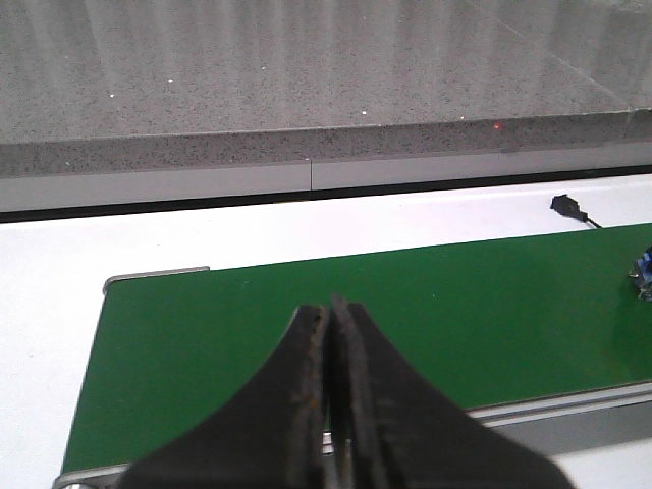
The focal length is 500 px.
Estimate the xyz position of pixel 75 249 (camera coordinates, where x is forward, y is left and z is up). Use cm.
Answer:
(52.3, 26.1, -2.8)

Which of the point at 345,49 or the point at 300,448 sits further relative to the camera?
the point at 345,49

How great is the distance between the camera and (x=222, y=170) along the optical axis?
567mm

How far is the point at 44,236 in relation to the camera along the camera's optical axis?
1.773ft

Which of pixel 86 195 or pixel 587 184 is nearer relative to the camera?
pixel 86 195

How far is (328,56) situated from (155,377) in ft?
1.771

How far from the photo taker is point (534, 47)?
30.02 inches

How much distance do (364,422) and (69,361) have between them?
0.409 meters

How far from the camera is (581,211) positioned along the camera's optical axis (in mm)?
576

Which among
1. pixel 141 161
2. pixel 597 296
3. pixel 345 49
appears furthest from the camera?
pixel 345 49

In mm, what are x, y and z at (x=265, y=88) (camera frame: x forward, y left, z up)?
(630, 77, 168)

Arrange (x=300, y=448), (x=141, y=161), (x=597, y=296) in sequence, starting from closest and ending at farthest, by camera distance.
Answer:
(x=300, y=448)
(x=597, y=296)
(x=141, y=161)

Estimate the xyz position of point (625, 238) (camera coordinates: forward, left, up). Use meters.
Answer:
(0.431, -0.255, -0.015)

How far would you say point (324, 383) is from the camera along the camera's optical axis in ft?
0.317

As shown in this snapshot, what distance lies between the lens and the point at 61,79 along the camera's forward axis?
640 mm

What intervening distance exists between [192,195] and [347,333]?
1.682ft

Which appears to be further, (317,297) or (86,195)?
(86,195)

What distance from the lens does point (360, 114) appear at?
1.871 ft

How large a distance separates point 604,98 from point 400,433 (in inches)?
25.90

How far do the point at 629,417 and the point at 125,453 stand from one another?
31.2 cm

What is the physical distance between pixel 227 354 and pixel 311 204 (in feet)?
0.937

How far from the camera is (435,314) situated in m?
0.362

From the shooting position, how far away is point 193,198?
588mm
